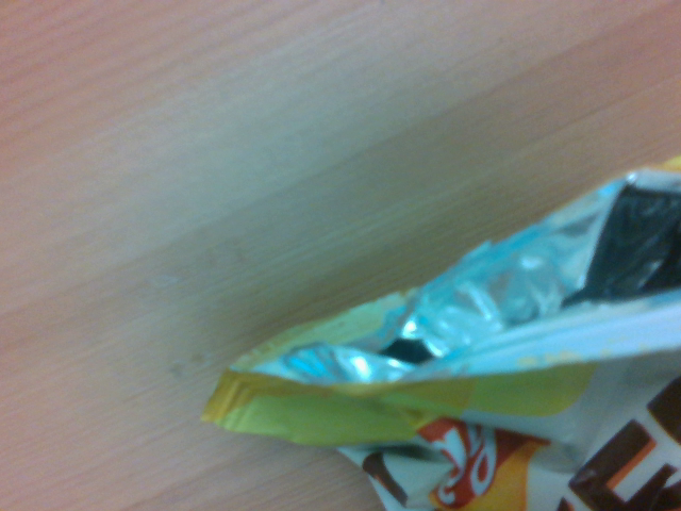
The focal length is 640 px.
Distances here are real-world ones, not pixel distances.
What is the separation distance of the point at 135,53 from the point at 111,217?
42 millimetres

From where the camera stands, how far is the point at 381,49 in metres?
0.167

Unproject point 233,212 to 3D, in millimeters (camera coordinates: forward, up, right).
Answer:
(168, 10, -28)

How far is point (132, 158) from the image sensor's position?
0.549ft

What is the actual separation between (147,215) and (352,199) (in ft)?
0.175

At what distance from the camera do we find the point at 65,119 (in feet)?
0.548

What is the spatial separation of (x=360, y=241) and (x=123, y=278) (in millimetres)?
62

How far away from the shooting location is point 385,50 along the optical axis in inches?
6.56

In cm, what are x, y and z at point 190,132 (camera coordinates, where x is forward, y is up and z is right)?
(16.7, 3.0, -3.9)

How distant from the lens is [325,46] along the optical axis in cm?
16.7

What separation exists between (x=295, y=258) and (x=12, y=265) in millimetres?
73

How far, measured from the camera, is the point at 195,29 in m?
0.166

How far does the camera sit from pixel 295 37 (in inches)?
6.55

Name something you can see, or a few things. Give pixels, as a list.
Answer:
- bag [478,361]

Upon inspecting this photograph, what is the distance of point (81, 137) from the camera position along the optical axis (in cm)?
16.7
